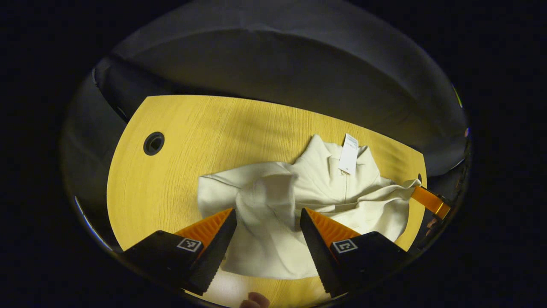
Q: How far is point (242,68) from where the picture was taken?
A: 20.7 centimeters
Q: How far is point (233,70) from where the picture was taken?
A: 21.2 centimeters
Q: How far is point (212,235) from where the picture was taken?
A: 9.0 centimeters
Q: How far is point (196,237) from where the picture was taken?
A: 8.1 centimeters
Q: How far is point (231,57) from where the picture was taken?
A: 17.7 centimeters
